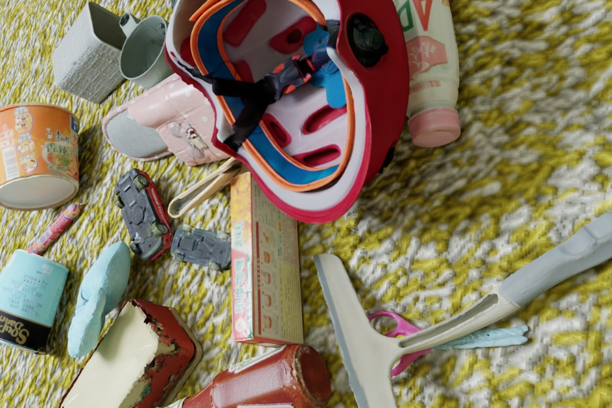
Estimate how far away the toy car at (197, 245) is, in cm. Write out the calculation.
Edge pixels: (171, 245), (231, 257)
Real size ≈ 6.7 cm
Size in pixels = sqrt((231 - 171)^2 + (257 - 245)^2) = 61 px
Focal length ≈ 590 px
Depth = focal length * real size / size in pixels = 590 * 6.7 / 61 = 64.8 cm
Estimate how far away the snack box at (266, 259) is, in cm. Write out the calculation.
Edge pixels: (249, 172), (255, 344)
Real size ≈ 16.3 cm
Size in pixels = sqrt((255 - 249)^2 + (344 - 172)^2) = 172 px
Depth = focal length * real size / size in pixels = 590 * 16.3 / 172 = 55.9 cm
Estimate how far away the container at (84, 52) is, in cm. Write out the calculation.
Edge pixels: (89, 1), (89, 101)
Real size ≈ 15.0 cm
Size in pixels = 101 - 1 = 100 px
Depth = focal length * real size / size in pixels = 590 * 15.0 / 100 = 88.5 cm
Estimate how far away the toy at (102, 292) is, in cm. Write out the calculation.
Edge pixels: (125, 243), (69, 356)
Real size ≈ 14.6 cm
Size in pixels = sqrt((125 - 69)^2 + (356 - 243)^2) = 126 px
Depth = focal length * real size / size in pixels = 590 * 14.6 / 126 = 68.4 cm
